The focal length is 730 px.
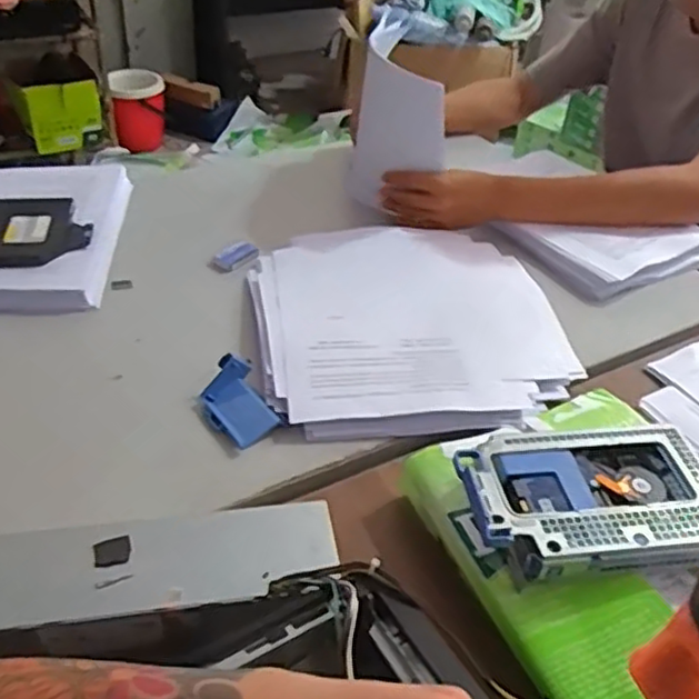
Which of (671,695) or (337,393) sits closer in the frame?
(671,695)

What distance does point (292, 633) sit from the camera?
458 millimetres

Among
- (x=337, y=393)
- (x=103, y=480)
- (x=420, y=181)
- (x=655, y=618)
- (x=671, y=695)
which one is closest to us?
(x=671, y=695)

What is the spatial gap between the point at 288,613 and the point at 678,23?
1079 millimetres

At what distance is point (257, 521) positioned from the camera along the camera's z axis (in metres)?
0.533

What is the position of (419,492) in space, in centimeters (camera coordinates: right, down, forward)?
(5.7, 11.8, 60.2)

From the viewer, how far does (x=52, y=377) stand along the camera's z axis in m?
0.742

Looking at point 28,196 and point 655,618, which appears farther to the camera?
point 28,196

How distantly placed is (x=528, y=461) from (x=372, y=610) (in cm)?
16.8

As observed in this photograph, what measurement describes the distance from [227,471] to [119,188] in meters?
0.528

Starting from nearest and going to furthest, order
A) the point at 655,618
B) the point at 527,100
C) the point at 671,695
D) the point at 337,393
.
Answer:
the point at 671,695 < the point at 655,618 < the point at 337,393 < the point at 527,100

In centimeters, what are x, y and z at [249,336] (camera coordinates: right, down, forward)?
(-10.9, -1.4, 79.1)

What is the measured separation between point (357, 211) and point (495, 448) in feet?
1.975

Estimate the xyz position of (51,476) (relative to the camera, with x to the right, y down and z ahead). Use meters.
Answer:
(-0.259, 0.110, 0.628)

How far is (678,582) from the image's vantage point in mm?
518

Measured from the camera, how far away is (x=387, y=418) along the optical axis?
696mm

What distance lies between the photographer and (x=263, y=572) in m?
0.510

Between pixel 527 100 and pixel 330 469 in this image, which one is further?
pixel 527 100

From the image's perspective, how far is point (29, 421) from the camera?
0.690 meters

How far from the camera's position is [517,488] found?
538 mm

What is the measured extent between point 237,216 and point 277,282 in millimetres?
143

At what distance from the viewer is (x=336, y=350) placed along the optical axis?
74.3 centimetres

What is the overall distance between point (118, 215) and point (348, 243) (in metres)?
0.322
